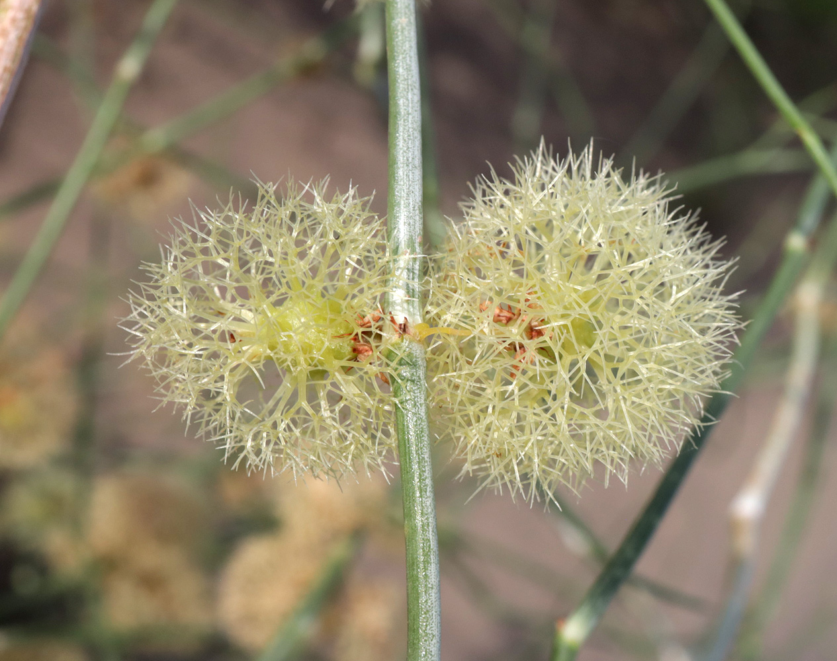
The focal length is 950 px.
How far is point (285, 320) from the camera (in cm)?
4.0
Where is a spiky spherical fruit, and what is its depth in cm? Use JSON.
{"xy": [574, 322], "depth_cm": 4.2}
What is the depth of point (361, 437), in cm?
4.1
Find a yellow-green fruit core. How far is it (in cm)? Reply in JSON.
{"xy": [304, 332], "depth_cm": 4.0}
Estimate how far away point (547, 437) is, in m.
0.041
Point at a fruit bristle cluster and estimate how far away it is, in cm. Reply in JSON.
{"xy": [502, 324], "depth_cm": 4.1}
